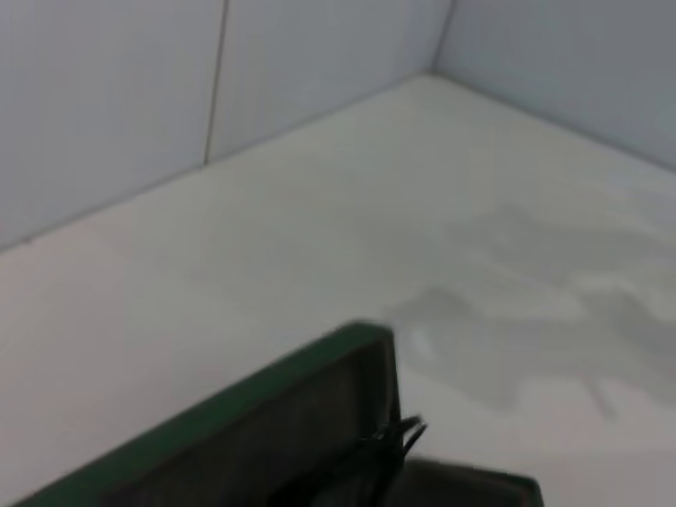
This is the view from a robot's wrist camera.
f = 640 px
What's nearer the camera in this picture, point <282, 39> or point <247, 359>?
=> point <247, 359>
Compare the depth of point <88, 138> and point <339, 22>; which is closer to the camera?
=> point <88, 138>
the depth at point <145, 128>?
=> 38.3 centimetres
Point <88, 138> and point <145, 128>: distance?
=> 4.2 centimetres
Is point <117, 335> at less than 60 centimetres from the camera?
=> yes
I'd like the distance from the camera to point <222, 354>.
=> 31.3 centimetres
